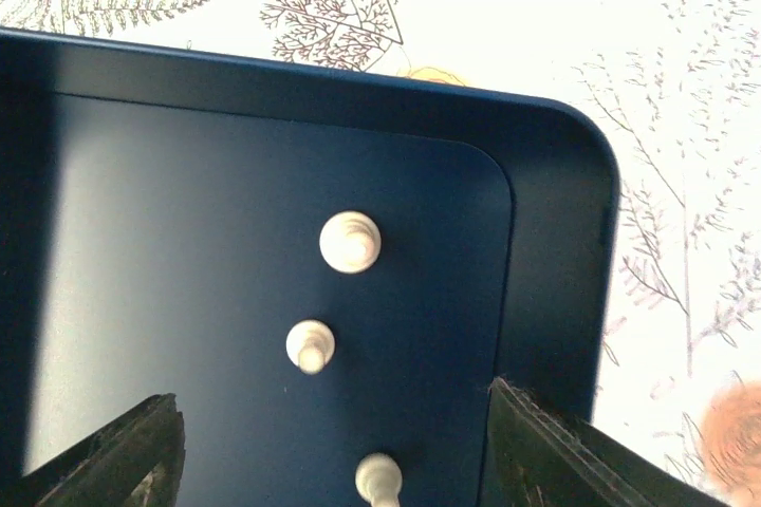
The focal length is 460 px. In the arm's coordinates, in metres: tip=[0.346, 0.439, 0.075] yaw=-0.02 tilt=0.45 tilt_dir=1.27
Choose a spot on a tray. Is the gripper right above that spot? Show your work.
Tray: pixel (563, 200)
Going straight down, the gripper lands at: (327, 361)
Gap right in the image ≈ 0.064 m
Gap up in the image ≈ 0.049 m
Image right, in the arm's axes = (cos(yaw), sin(yaw)) = (cos(-0.02), sin(-0.02)) = (1.000, -0.020)
Image up, in the arm's axes = (-sin(yaw), cos(yaw)) = (0.020, 1.000)
Move = gap right × image right + gap up × image up = 0.064 × (1.000, -0.020) + 0.049 × (0.020, 1.000) = (0.065, 0.048) m
Target = tip + move = (0.346, 0.439) + (0.065, 0.048) = (0.411, 0.487) m
Length of the move = √(0.065² + 0.048²) = 0.081 m
Lined up (within 0.02 m)? 0.081 ≥ 0.02, so no
